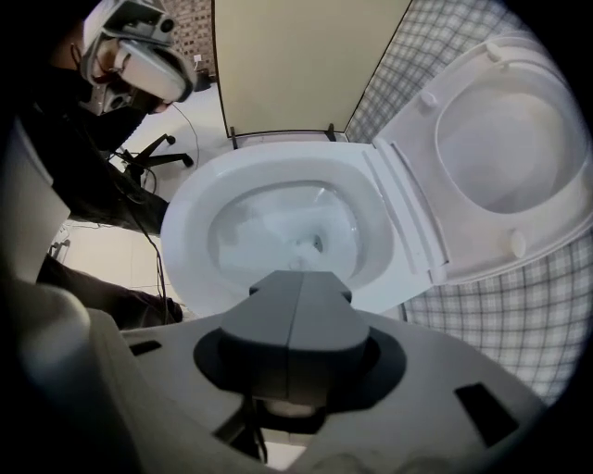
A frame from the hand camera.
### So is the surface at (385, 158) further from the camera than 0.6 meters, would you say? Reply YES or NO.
NO

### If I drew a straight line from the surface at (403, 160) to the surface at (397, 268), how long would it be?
0.245 meters

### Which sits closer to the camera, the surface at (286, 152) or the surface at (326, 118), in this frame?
The surface at (286, 152)

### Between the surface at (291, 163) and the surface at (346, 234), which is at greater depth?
The surface at (346, 234)

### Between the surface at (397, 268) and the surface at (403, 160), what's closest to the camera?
The surface at (397, 268)

